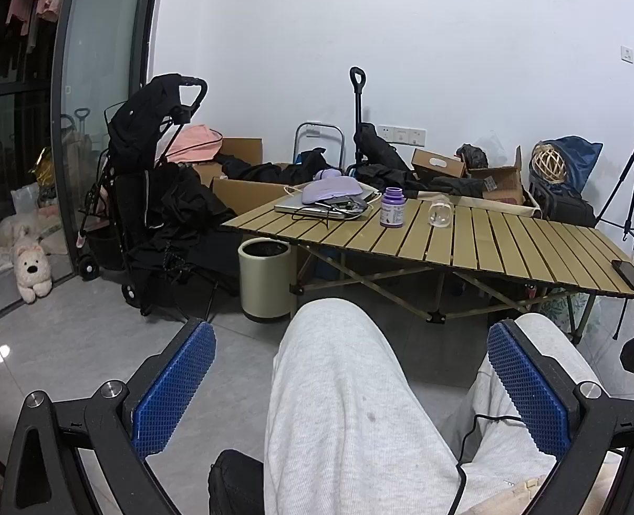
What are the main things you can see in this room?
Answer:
There is a stroller, a slatted folding table, cardboard boxes, a trash bin, a plush toy, a purple bottle, a clear jar and a seated person's legs.
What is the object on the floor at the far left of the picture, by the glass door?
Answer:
It is a light-coloured plush toy that looks like a dog.
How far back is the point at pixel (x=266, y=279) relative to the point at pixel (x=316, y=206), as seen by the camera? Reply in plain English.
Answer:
The additional distance from the camera to the point at pixel (x=266, y=279), beyond the point at pixel (x=316, y=206), is 26.1 centimetres.
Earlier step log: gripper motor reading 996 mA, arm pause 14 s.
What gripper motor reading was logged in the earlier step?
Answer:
996 mA
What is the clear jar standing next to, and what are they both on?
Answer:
The clear jar is next to a purple bottle with a white label, and both are on the slatted table.
